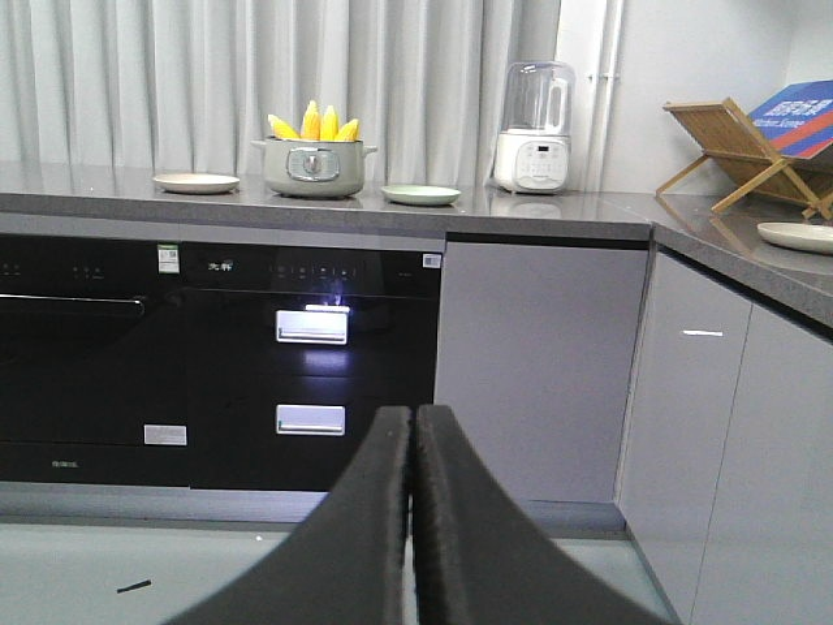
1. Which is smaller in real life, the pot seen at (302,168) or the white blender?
the pot
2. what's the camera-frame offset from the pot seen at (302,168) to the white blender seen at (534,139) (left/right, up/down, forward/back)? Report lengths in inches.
23.3 in right, 5.6 in up and 12.7 in forward
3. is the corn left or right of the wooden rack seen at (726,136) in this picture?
left
